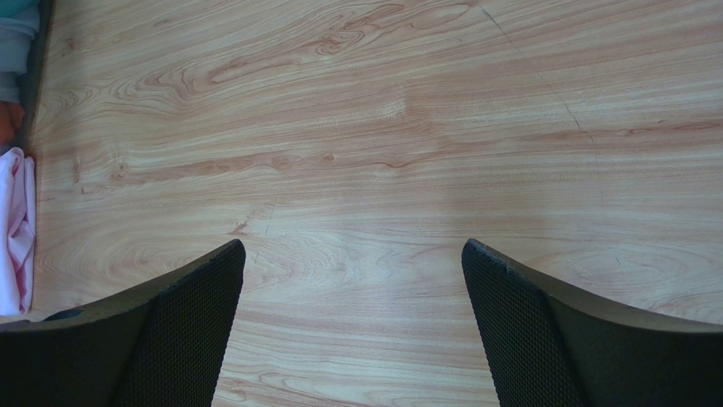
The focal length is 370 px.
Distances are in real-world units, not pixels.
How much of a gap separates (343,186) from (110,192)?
12.08 inches

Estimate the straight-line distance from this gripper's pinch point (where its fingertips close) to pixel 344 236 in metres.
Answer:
0.143

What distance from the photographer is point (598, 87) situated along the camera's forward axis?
8.92 inches

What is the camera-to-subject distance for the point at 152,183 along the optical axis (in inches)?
15.55

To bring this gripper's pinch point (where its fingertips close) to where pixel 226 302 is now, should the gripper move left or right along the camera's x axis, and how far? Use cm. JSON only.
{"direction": "left", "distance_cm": 4.6}

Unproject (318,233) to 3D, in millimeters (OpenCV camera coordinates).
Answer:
(-32, 25, 302)

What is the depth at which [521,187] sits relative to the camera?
9.46 inches

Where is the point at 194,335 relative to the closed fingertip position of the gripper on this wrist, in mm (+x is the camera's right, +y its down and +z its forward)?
(-46, 21, -45)

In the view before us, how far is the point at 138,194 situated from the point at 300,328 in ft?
0.817

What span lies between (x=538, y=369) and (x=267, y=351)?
0.269 m

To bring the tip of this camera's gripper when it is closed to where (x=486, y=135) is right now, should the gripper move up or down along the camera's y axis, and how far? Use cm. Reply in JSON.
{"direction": "up", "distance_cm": 6.3}

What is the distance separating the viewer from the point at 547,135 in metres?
0.237

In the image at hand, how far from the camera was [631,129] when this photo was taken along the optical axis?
217 mm

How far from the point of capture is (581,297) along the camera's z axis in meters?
0.087

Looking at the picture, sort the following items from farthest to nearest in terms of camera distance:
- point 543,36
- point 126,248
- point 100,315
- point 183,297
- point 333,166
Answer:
point 126,248
point 333,166
point 543,36
point 183,297
point 100,315

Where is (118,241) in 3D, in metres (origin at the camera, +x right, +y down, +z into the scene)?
(-0.272, 0.045, 0.410)

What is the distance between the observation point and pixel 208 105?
0.369m

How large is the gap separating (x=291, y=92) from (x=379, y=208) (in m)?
0.137

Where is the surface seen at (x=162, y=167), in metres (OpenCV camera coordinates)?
(-0.209, -0.038, 0.390)

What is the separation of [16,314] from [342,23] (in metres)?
0.540

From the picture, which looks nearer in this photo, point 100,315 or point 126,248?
point 100,315

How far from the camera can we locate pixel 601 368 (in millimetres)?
66

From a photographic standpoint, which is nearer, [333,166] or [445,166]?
[445,166]

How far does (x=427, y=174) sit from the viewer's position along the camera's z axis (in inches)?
10.54

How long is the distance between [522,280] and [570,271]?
0.505 ft

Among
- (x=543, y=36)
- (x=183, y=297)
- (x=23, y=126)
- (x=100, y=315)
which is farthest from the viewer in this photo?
(x=23, y=126)
